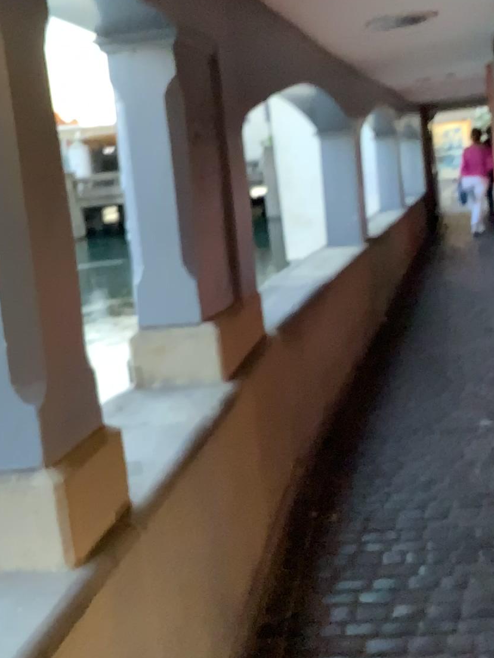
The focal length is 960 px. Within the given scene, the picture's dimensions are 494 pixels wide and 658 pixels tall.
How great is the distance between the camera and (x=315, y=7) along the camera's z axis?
437cm

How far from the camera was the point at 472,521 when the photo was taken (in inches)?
137

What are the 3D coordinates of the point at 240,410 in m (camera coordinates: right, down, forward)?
(-0.02, 0.26, 3.14)

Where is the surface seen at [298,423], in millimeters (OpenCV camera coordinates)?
(224, 413, 4242)

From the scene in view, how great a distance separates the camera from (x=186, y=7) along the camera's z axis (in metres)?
2.96

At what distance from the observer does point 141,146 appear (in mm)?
2972

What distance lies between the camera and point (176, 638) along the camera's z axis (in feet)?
7.17

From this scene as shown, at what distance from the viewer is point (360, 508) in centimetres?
378

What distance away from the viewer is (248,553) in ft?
10.0

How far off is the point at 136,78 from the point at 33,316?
139 cm

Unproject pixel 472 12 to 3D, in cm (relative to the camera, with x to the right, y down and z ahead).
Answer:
(111, -156, 466)

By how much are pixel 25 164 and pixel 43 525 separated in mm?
650

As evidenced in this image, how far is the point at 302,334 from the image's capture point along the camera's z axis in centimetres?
460

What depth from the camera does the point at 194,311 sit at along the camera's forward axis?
3.21m
